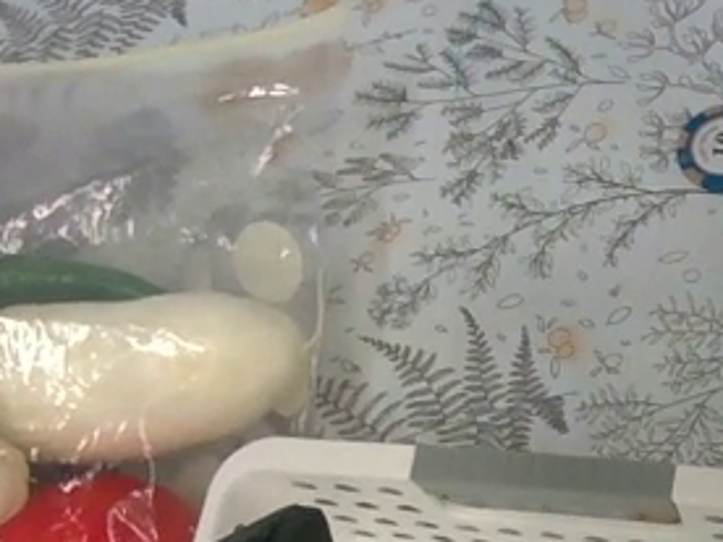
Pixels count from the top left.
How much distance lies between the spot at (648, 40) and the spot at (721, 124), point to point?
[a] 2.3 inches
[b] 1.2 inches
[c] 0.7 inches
[a]

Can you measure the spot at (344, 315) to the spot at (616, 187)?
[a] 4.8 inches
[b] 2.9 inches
[a]

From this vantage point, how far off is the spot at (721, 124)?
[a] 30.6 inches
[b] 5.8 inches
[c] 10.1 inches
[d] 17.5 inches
[d]

